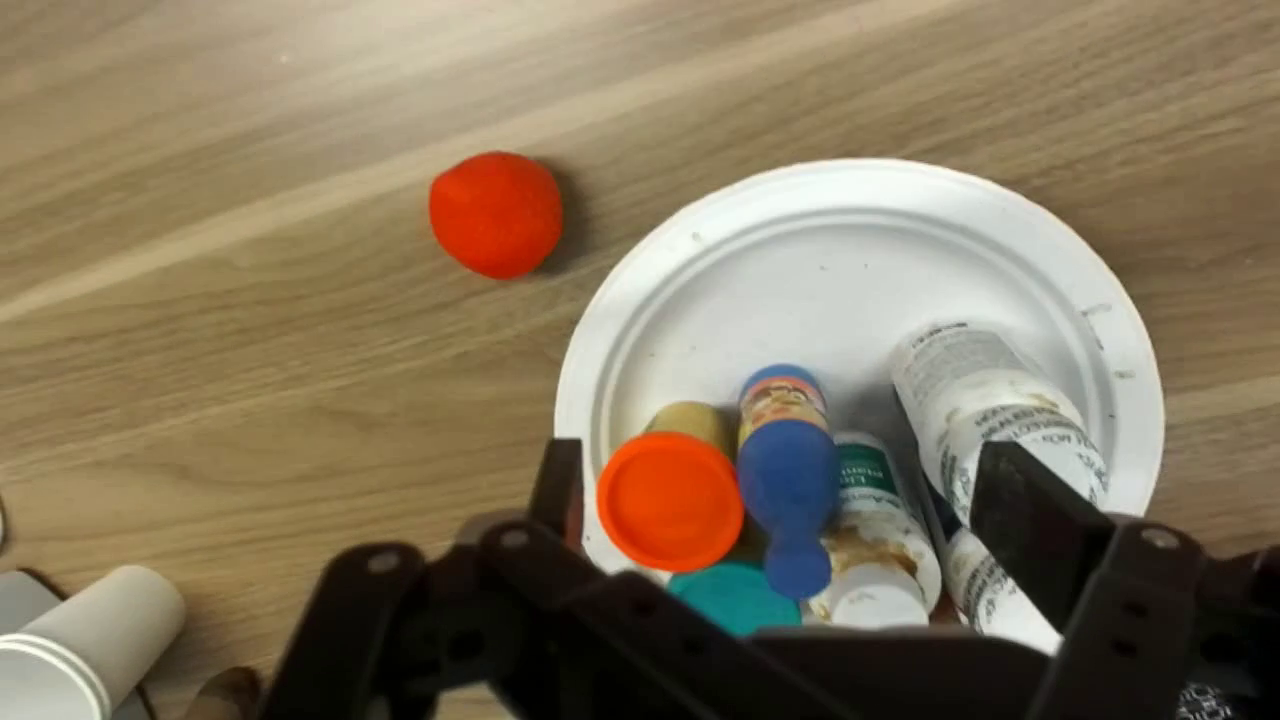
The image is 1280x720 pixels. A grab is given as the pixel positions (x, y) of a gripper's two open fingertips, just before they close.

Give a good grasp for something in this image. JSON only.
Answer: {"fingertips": [[469, 125], [555, 288]]}

